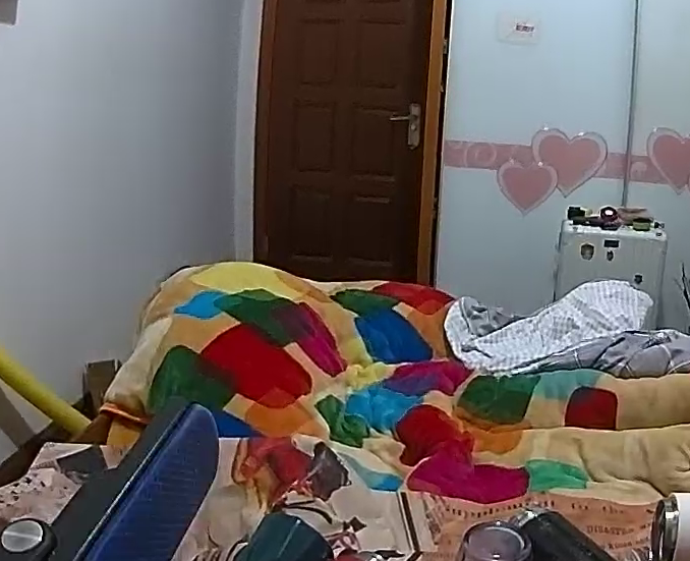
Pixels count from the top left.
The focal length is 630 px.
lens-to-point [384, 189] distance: 9.8 feet
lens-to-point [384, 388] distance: 3.6 feet
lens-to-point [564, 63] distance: 6.9 feet
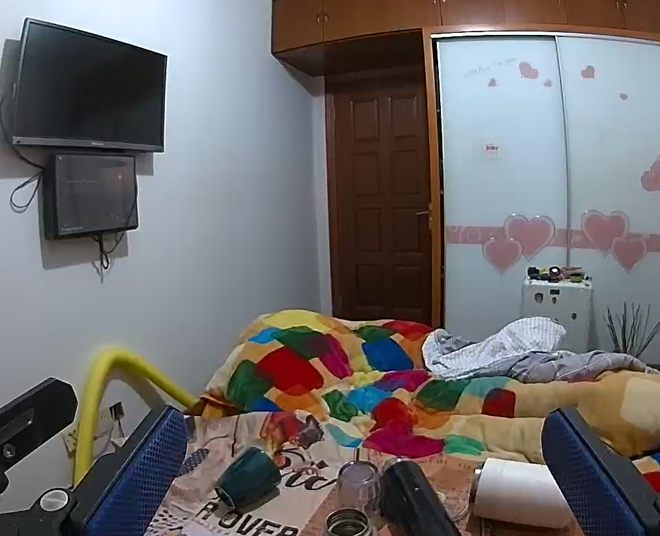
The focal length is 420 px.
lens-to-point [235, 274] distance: 7.6 feet
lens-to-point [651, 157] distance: 5.8 feet
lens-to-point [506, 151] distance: 7.0 feet
